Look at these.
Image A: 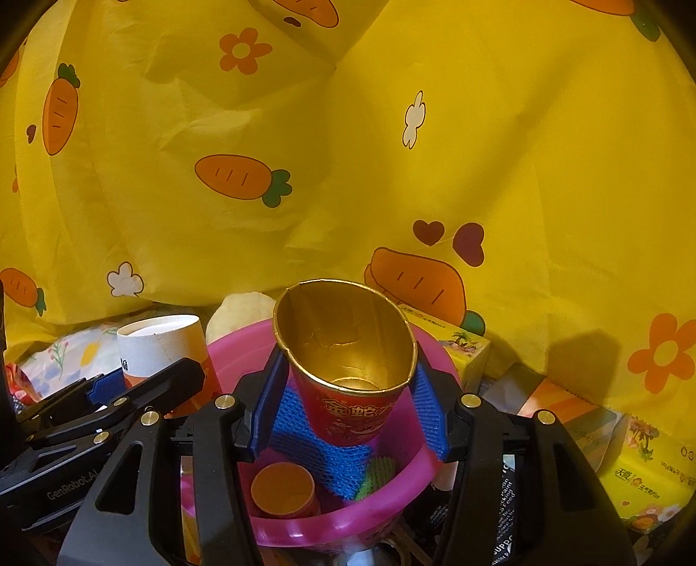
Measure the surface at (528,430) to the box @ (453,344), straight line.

Close to 22.7 cm.

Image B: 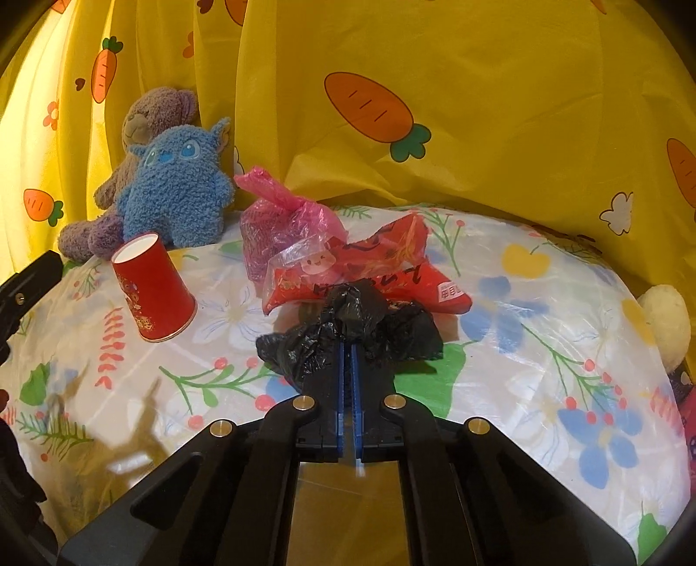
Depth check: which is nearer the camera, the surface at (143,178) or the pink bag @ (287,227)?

Should be the pink bag @ (287,227).

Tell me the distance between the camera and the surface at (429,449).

Around 5.8 cm.

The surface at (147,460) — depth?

Maybe 11.5 cm.

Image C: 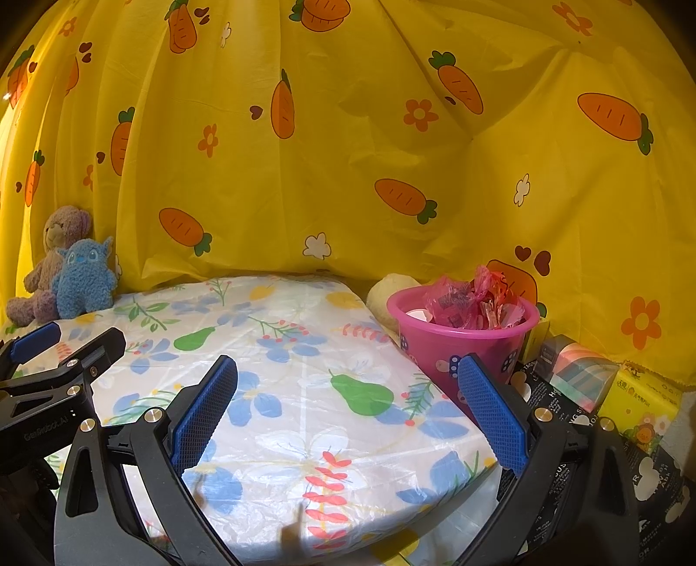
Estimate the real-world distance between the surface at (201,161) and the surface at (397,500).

It comes to 71.9 cm.

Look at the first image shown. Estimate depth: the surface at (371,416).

10.5 cm, roughly.

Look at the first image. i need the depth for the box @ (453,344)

Roughly 28.2 cm.

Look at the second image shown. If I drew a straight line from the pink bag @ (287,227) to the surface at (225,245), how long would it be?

Around 12.6 cm.

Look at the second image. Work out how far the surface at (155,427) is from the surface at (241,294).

Around 15.5 cm, point to point.

